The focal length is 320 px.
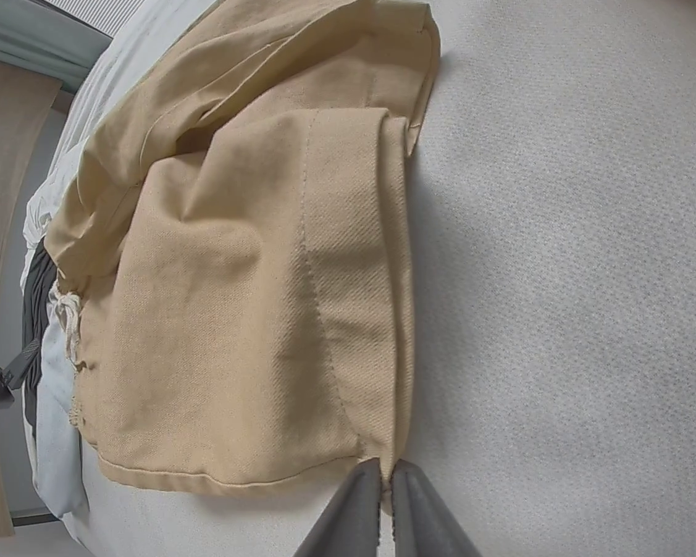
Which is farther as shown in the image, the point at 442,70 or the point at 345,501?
the point at 442,70

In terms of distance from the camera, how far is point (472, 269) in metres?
0.097

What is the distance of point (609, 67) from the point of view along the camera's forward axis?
75mm

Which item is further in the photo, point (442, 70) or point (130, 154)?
point (130, 154)

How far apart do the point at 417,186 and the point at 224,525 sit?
0.648ft

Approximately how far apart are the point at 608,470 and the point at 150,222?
18.8 centimetres

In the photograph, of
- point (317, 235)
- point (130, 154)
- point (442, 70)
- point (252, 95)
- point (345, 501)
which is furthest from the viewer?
point (130, 154)

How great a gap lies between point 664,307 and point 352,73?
0.455 ft

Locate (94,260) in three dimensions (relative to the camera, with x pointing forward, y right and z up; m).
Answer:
(0.202, -0.186, 0.015)

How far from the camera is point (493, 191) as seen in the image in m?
0.096

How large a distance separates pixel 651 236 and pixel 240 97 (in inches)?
6.61

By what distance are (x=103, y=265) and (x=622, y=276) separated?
29.1cm

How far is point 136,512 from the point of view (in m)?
0.206

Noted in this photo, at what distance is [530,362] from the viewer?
82 millimetres

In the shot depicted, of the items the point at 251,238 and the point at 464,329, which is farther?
the point at 251,238

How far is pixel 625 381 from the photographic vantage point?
0.217 feet

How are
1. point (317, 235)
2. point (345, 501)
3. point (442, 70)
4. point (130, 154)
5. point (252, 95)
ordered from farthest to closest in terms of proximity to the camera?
1. point (130, 154)
2. point (252, 95)
3. point (442, 70)
4. point (317, 235)
5. point (345, 501)

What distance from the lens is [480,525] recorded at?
8.0 cm

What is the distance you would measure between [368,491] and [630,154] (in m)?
0.122

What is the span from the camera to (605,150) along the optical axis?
0.076m

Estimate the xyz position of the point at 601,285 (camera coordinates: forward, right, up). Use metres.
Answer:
(0.074, 0.072, -0.001)

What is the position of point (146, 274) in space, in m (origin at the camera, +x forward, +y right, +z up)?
(0.124, -0.085, 0.002)

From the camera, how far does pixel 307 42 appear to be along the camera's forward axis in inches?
4.70
